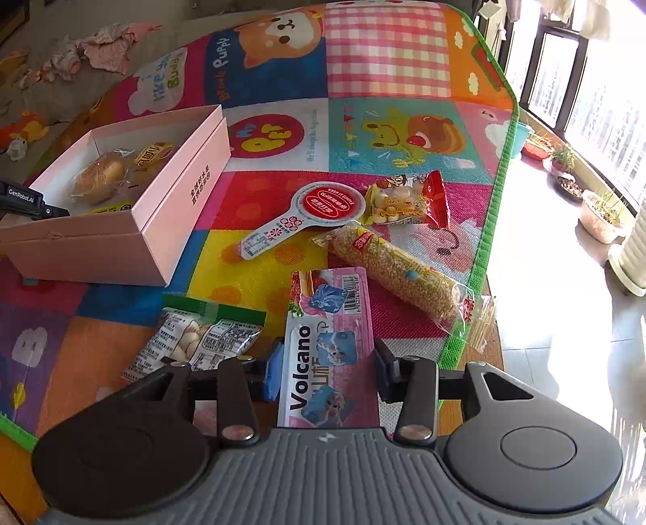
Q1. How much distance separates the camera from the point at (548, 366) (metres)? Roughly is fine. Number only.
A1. 0.73

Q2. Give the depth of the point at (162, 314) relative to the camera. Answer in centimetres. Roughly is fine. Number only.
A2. 17

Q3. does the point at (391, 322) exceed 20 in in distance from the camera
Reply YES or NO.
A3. NO

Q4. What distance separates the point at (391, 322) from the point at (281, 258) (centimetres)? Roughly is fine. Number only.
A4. 9

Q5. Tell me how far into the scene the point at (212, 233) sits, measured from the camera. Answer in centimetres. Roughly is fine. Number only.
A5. 24

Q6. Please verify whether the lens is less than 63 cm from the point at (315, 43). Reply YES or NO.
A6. YES

